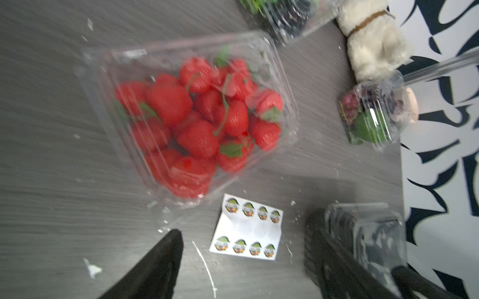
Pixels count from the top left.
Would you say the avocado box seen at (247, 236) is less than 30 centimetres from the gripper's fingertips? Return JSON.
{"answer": true}
